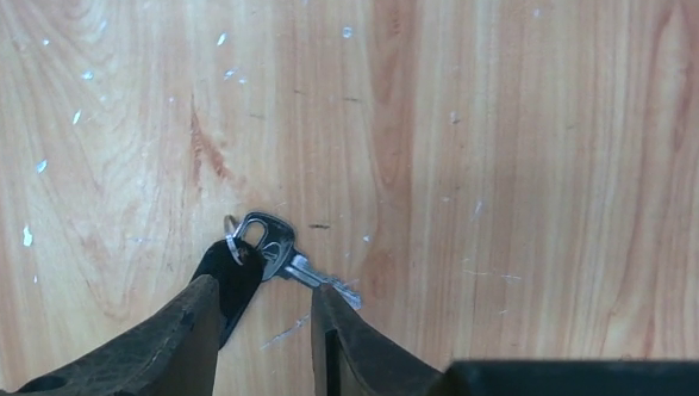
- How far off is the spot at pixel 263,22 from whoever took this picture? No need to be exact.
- around 164 millimetres
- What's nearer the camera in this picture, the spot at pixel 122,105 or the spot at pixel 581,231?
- the spot at pixel 122,105
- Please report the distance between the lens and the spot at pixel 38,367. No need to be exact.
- around 176 millimetres
